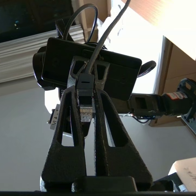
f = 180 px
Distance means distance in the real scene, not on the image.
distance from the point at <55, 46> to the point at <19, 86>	2.889 meters
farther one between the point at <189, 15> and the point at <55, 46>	the point at <189, 15>
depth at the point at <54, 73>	0.207 meters
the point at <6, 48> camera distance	2.455 meters
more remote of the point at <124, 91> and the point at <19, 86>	the point at <19, 86>
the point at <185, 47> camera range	0.583 meters
